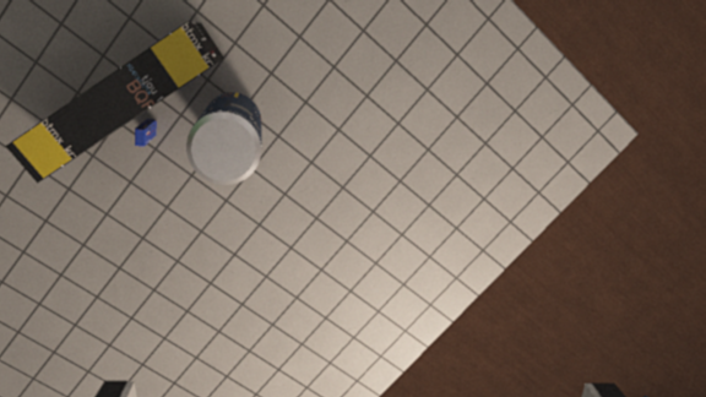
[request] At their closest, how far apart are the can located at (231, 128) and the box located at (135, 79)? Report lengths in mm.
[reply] 24
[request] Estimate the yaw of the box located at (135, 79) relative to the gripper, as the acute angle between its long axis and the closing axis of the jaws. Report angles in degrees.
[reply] 32
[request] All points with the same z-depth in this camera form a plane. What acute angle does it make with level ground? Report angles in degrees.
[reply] 20
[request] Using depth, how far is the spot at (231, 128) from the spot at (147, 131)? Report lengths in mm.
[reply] 121
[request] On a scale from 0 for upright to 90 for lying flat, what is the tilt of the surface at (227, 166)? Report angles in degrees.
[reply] 90
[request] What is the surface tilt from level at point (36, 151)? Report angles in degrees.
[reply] 0
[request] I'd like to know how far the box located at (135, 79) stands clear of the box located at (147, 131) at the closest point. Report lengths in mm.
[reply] 7
